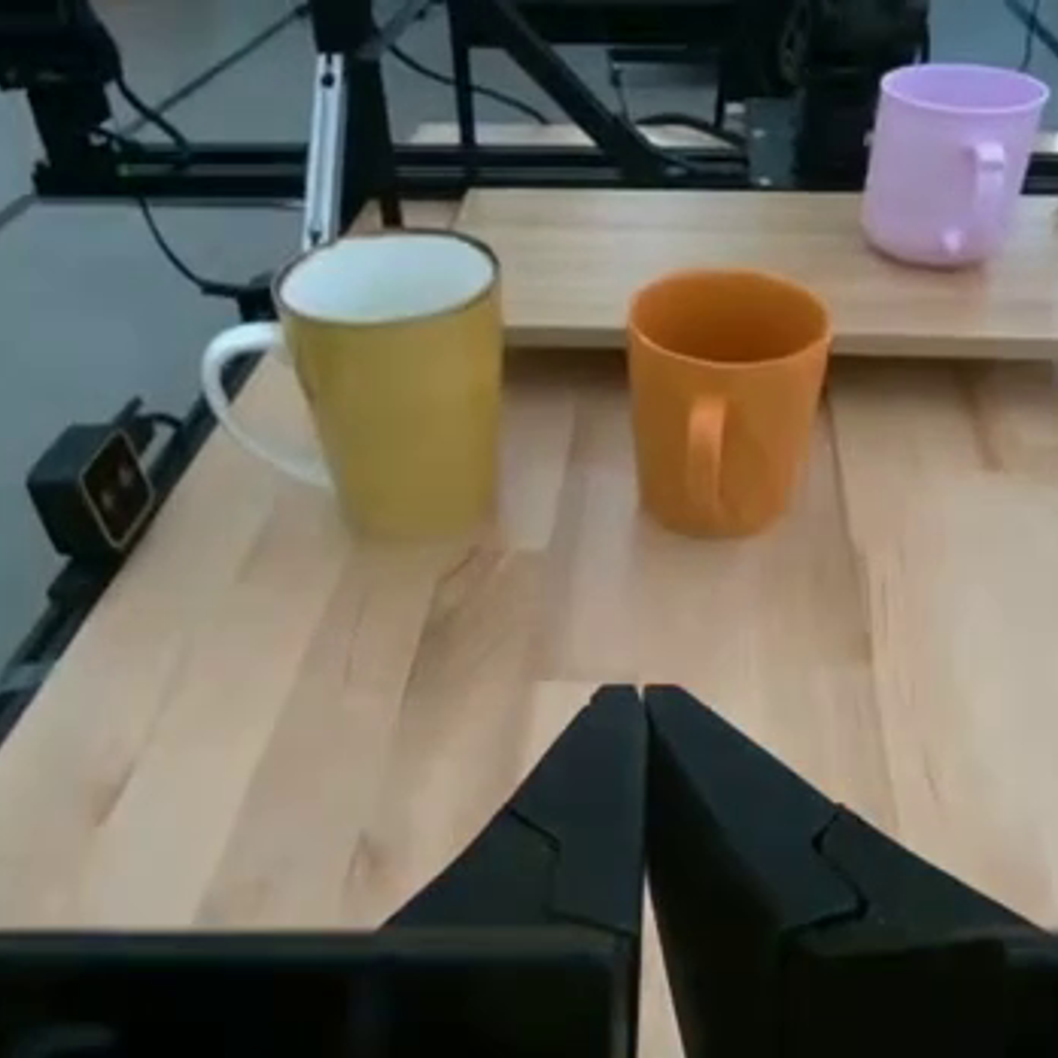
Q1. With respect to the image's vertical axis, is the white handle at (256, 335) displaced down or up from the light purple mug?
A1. down

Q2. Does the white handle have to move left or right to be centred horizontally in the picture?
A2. right

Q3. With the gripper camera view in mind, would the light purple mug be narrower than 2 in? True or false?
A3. false

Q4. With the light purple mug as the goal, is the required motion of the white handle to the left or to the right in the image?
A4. right

